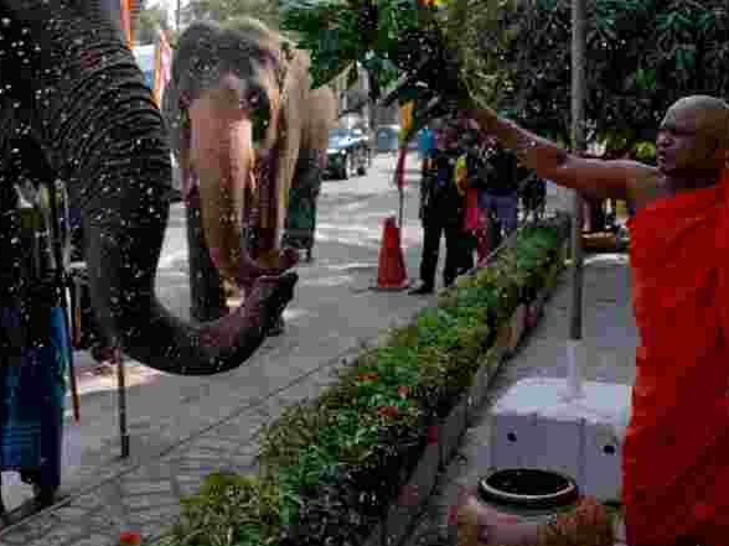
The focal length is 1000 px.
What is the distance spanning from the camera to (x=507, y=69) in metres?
11.7

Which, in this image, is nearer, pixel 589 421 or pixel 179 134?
pixel 589 421

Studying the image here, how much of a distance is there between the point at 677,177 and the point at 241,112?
3.99 meters

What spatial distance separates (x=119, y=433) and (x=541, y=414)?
2439mm

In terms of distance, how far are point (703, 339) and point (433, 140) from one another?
768 centimetres

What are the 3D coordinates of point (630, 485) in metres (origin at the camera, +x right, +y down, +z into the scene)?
(0.96, 0.78, 3.78)

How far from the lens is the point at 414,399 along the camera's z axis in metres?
4.69

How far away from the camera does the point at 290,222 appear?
1094 centimetres

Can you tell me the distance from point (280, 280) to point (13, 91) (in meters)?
0.97

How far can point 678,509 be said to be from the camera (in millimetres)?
3736

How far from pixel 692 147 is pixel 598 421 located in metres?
1.76

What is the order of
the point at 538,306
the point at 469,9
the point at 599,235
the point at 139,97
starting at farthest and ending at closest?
the point at 599,235, the point at 469,9, the point at 538,306, the point at 139,97

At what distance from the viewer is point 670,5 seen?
37.1ft

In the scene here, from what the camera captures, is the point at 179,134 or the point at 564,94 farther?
the point at 564,94

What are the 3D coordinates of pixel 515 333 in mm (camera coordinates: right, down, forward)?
(1189, 483, 8127)

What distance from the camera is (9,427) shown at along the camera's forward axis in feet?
13.9

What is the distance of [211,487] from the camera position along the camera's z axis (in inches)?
125

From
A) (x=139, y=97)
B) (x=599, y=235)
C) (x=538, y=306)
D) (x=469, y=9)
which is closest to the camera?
(x=139, y=97)

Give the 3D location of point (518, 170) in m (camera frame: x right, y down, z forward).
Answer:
(1.76, -1.19, 11.72)

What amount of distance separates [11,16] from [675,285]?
2433mm

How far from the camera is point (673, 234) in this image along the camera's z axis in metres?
3.67

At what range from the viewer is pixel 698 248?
3661 millimetres

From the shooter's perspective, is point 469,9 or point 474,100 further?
point 469,9
